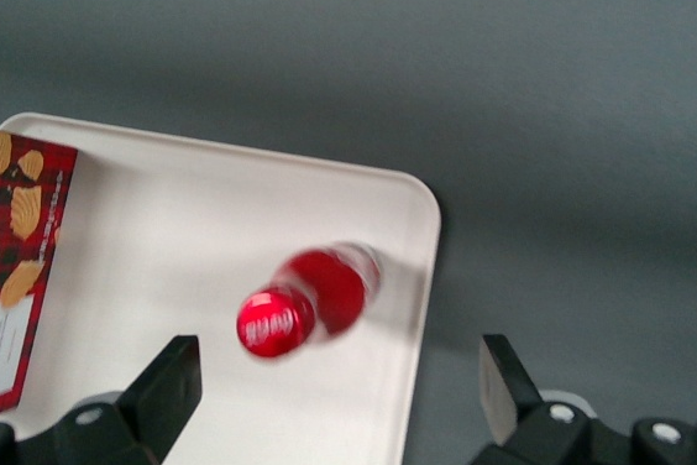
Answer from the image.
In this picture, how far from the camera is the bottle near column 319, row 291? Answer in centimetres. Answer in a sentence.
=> The distance between the lens and the bottle near column 319, row 291 is 23.3 centimetres.
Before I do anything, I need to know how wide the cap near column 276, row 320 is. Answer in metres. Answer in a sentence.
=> From the image, the width of the cap near column 276, row 320 is estimated at 0.031 metres.
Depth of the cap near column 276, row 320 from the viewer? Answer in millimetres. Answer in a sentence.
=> The cap near column 276, row 320 appears at a camera distance of 192 millimetres.
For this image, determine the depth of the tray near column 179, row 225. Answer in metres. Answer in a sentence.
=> The camera sees the tray near column 179, row 225 at a depth of 0.379 metres.
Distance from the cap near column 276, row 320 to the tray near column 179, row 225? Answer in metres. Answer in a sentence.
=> Between the tray near column 179, row 225 and the cap near column 276, row 320, the distance is 0.219 metres.
